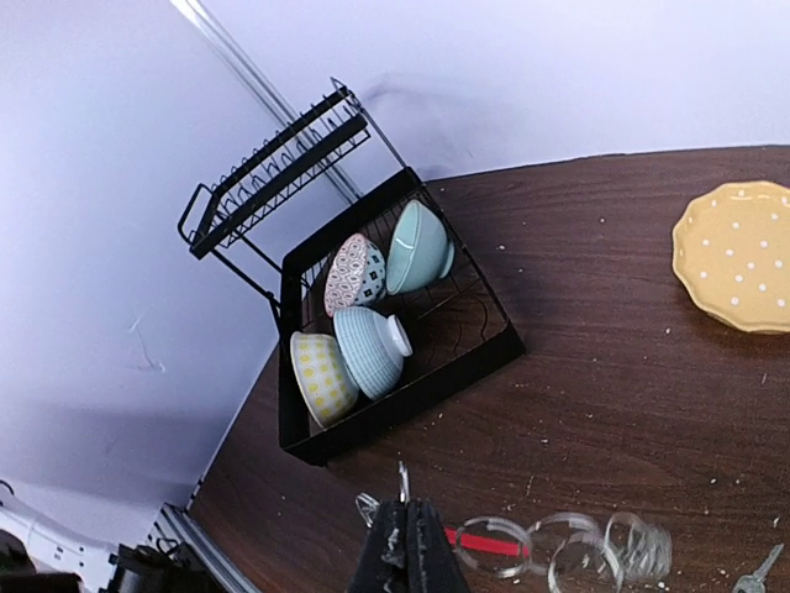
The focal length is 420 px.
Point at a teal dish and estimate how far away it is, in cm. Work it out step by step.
Pixel: (421, 258)
Edges: (414, 289), (430, 210)
Span in the image = sqrt((430 - 414)**2 + (289 - 210)**2) = 81 px
Real span ~ 9.5 cm
Distance from the camera = focal length * real span / span in the image = 420 * 9.5 / 81 = 49.3 cm
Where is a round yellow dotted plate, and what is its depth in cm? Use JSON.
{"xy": [731, 237], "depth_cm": 34.4}
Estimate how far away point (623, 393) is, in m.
0.34
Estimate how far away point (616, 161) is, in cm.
52.0
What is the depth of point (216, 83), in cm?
65.5
